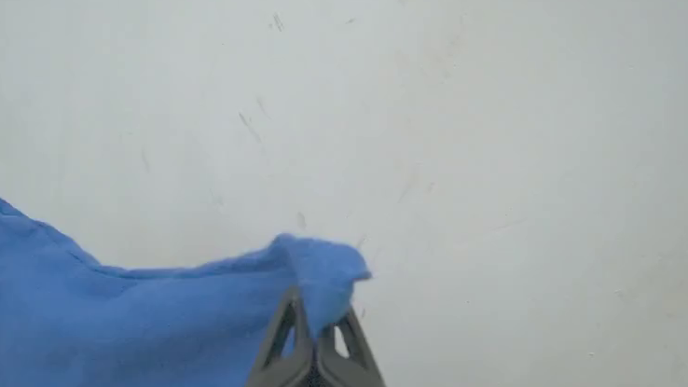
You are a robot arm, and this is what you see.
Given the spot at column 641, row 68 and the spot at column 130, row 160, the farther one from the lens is the spot at column 130, row 160.
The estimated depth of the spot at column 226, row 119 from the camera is 46.5 centimeters.
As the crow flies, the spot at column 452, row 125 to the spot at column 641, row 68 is 13.5 centimeters.
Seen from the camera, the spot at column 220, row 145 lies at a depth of 47.2 centimeters.
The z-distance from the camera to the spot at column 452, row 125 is 39.5 centimeters.
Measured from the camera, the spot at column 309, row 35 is 42.1 centimeters away.
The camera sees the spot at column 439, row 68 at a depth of 39.0 centimeters.
